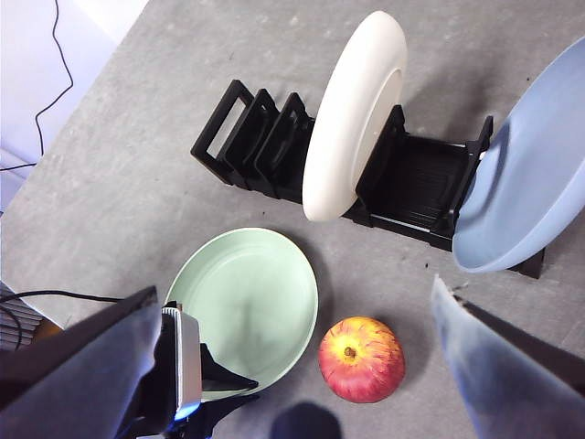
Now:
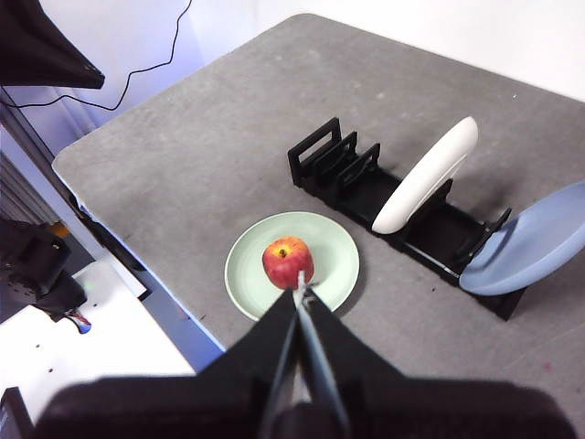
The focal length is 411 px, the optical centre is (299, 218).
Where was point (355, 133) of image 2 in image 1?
[262, 89]
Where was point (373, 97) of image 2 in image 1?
[286, 26]
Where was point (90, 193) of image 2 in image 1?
[21, 281]
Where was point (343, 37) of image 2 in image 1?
out of view
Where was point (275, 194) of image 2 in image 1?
[207, 204]
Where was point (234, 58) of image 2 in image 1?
[125, 50]
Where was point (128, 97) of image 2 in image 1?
[50, 141]
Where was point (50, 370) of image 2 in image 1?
out of view
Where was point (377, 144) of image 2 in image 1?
[294, 95]
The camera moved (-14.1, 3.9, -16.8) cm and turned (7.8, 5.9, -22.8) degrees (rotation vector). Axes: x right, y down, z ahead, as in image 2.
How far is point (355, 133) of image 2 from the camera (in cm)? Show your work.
In image 1: (262, 89)
Lens distortion: small
Corrected for the turn = (262, 89) rotated by (-7.8, -5.9, 22.8) degrees = (263, 134)
Disparity in x = 263 - 355 = -92 px
Pixels from centre = 263 - 299 = -36 px
Depth = (focal length * move right - pixels from centre * move ahead) / disparity = (411 * (-14.1) - (-36) * (-16.8)) / (-92) = (-5795.1 - 604.8) / (-92) = -6399.9 / (-92) = 69.6 cm
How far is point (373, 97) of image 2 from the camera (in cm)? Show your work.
In image 1: (286, 26)
Lens distortion: small
Corrected for the turn = (286, 26) rotated by (-7.8, -5.9, 22.8) degrees = (307, 90)
Disparity in x = 307 - 373 = -66 px
Pixels from centre = 307 - 299 = 8 px
Depth = (focal length * move right - pixels from centre * move ahead) / disparity = (411 * (-14.1) - 8 * (-16.8)) / (-66) = (-5795.1 - (-134.4)) / (-66) = -5660.7 / (-66) = 85.8 cm
